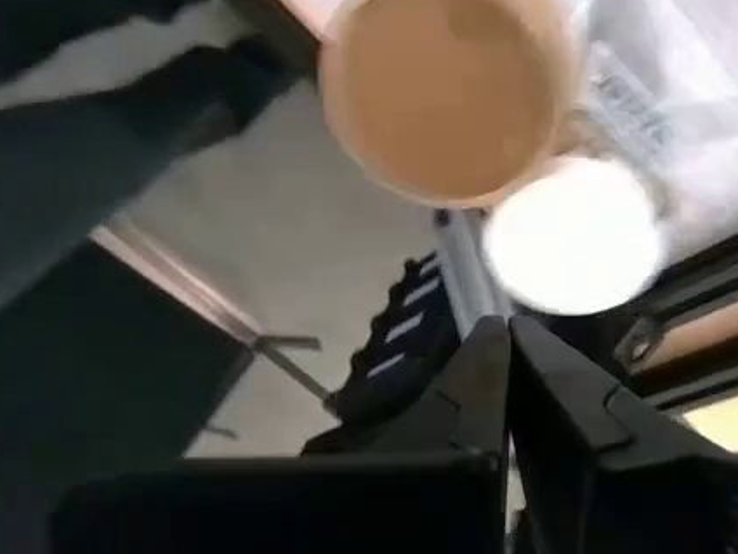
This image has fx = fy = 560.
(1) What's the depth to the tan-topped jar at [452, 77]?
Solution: 129 mm
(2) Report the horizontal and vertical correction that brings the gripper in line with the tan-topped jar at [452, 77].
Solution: left 11 mm, up 46 mm
